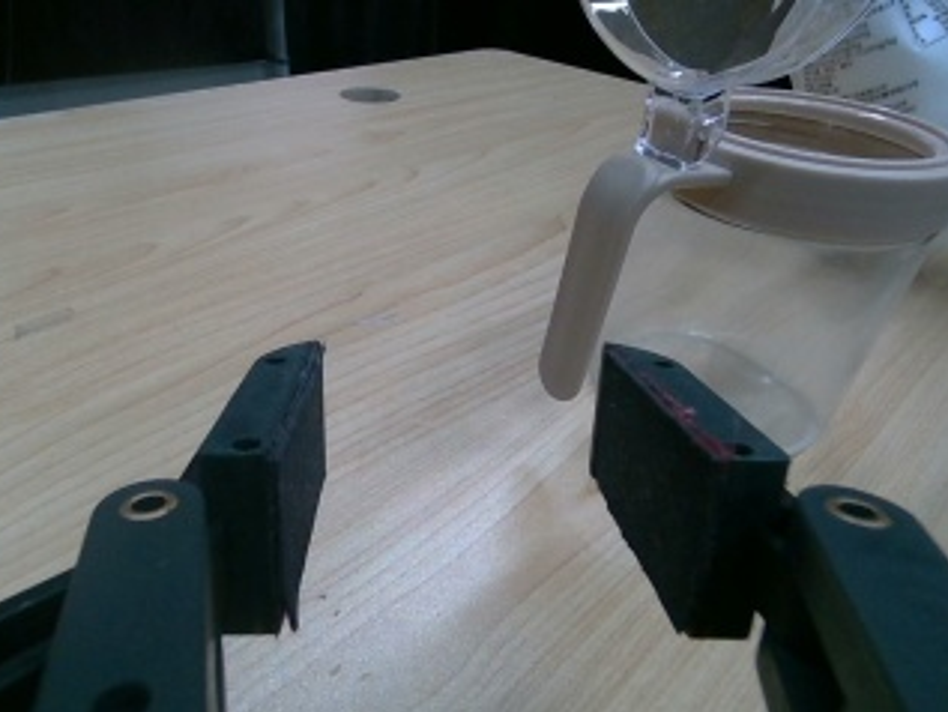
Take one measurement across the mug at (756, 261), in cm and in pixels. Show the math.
True size ≈ 9.0 cm
Opposite edges: (579, 217), (898, 297)
Apparent size = sqrt((898 - 579)^2 + (297 - 217)^2) = 329 px
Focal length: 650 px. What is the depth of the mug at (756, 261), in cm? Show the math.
Distance from the camera = focal length * true size / apparent size = 650 * 9.0 / 329 = 17.8 cm
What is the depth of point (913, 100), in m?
0.260
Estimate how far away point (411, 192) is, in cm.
36.6
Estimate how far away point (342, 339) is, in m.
0.245
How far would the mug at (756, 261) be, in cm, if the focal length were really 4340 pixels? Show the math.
Distance from the camera = focal length * true size / apparent size = 4340 * 9.0 / 329 = 118.7 cm
